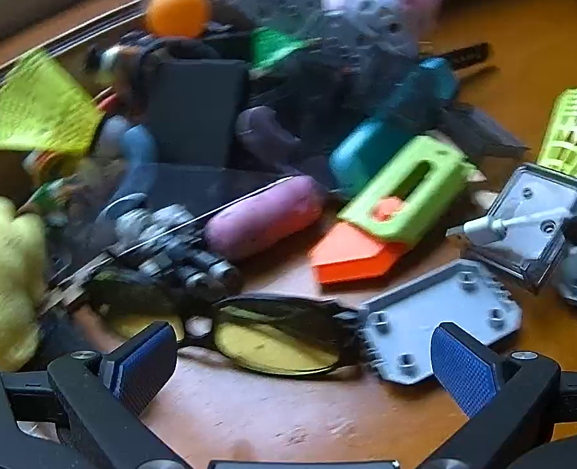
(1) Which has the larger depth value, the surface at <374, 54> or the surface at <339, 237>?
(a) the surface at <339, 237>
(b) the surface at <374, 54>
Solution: b
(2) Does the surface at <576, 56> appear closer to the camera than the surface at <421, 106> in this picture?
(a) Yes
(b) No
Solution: b
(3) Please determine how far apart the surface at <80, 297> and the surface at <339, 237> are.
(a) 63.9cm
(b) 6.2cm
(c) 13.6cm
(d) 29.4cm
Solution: c
